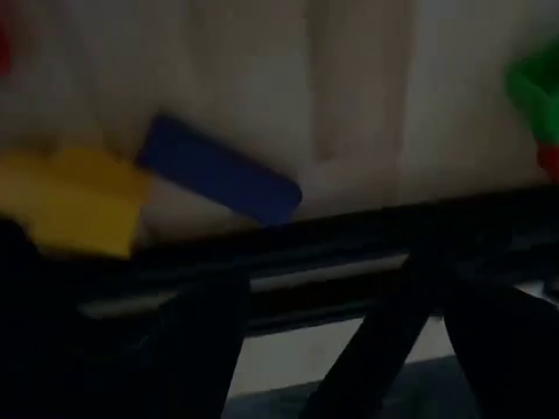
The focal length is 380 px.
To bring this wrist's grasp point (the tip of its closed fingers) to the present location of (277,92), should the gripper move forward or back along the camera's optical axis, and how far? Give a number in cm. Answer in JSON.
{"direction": "forward", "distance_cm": 5.6}

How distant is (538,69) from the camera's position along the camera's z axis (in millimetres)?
156

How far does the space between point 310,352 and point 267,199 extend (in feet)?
0.530

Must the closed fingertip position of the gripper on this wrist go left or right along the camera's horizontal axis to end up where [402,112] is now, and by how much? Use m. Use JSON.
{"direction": "right", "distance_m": 0.038}

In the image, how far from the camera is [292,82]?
16.2 cm

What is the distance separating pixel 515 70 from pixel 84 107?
0.189 m

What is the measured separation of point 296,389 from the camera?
1.077ft

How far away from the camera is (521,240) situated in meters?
0.206

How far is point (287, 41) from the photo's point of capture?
15.1 cm

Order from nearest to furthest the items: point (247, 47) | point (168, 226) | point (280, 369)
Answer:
point (247, 47)
point (168, 226)
point (280, 369)

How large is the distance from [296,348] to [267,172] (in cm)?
16.3

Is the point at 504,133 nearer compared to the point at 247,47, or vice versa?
the point at 247,47

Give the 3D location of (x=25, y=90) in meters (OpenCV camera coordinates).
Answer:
(-0.099, -0.047, 0.156)

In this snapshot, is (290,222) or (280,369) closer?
(290,222)

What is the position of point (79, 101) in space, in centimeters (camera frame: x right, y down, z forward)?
(-8.1, -4.4, 16.0)

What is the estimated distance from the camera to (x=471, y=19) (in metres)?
0.151

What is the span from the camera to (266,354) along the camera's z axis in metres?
0.288

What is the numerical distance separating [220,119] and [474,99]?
120 mm

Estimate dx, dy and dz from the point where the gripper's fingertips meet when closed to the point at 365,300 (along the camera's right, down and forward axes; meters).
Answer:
(0.033, 0.037, 0.120)

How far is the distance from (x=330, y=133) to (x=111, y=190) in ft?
0.326

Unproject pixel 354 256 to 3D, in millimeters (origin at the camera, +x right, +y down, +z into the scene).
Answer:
(42, 26, 208)

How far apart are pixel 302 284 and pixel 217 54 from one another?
0.141 m

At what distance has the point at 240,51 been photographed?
0.501ft

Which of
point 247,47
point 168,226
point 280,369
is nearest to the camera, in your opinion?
point 247,47

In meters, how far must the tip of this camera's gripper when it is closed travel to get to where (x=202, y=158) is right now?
0.093

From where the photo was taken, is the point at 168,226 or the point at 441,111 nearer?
the point at 441,111

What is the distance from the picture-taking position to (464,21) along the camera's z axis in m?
0.151
